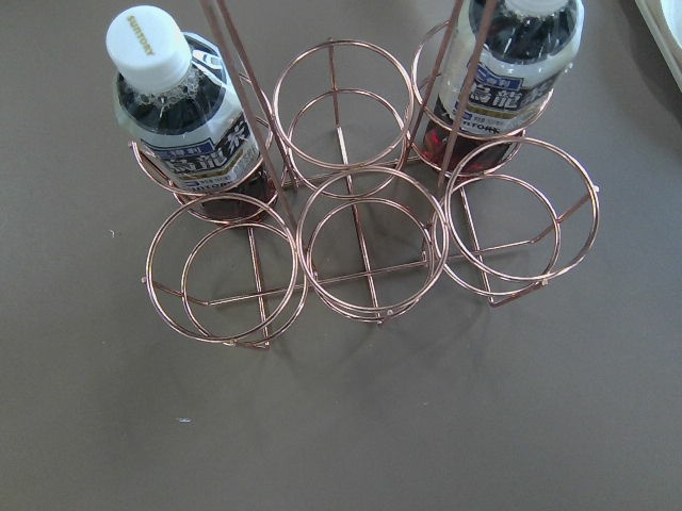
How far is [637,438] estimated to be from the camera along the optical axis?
0.360 meters

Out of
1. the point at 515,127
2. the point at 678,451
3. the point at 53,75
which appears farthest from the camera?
the point at 53,75

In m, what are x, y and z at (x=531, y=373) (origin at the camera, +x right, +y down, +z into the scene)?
(0.143, 0.086, 0.373)

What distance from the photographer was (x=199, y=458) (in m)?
0.368

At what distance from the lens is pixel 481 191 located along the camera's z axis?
40.7 cm

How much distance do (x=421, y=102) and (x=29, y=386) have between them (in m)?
0.360

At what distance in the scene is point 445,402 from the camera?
0.370m

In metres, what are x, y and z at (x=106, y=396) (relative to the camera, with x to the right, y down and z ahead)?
(-0.181, 0.106, 0.380)

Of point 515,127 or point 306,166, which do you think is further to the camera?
point 306,166

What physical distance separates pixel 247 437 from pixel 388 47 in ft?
1.139

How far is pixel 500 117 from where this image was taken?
277mm

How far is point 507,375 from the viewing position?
0.373 m

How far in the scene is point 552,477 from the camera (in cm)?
35.6

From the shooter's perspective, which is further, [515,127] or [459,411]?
[459,411]

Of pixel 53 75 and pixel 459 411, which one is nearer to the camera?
pixel 459 411

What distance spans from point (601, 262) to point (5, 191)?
49.6cm

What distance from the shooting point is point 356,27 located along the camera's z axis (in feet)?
1.463

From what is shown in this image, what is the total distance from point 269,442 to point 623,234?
0.320 m

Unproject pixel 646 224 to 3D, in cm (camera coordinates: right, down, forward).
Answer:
(24.4, -2.7, 39.5)

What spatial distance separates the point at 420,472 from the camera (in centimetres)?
36.0

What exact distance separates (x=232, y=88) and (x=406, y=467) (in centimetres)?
28.3

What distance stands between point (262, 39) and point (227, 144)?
23.7 cm

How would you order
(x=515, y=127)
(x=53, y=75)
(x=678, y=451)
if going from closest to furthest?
1. (x=515, y=127)
2. (x=678, y=451)
3. (x=53, y=75)
